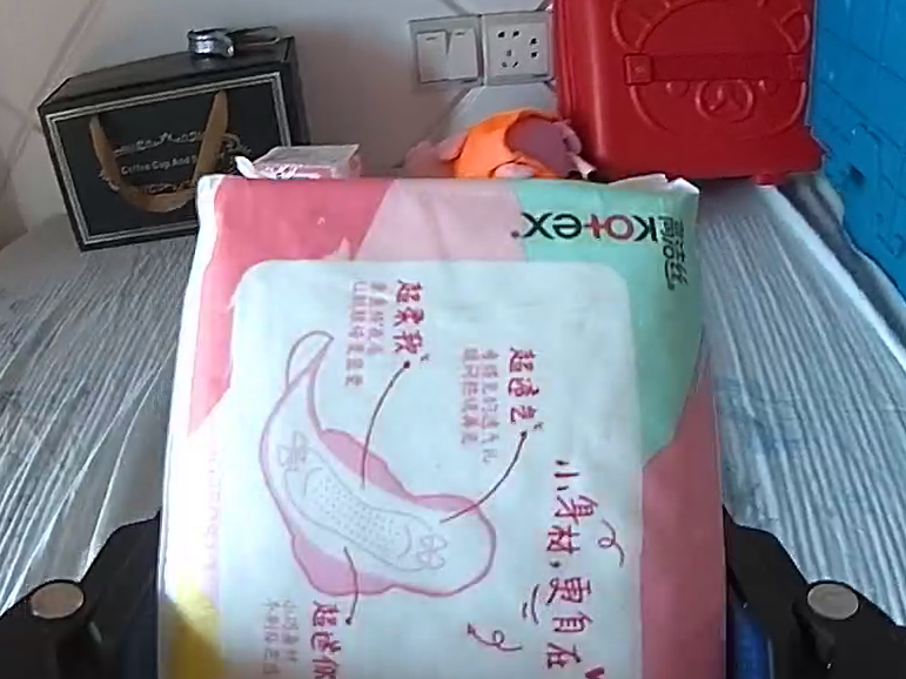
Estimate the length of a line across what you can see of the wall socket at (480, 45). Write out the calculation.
Physical span: about 8.5 cm
Endpoints: (478, 14), (484, 86)
Span in the image = sqrt((484 - 478)^2 + (86 - 14)^2) = 72 px
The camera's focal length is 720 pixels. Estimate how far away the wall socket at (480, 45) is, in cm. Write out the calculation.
Distance from the camera = focal length * physical span / span in the image = 720 * 8.5 / 72 = 85.0 cm
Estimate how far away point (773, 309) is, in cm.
58.3
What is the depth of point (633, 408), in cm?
8.4
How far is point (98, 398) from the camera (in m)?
0.545
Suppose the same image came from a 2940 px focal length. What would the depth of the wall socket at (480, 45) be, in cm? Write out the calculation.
Distance from the camera = focal length * physical span / span in the image = 2940 * 8.5 / 72 = 347.1 cm
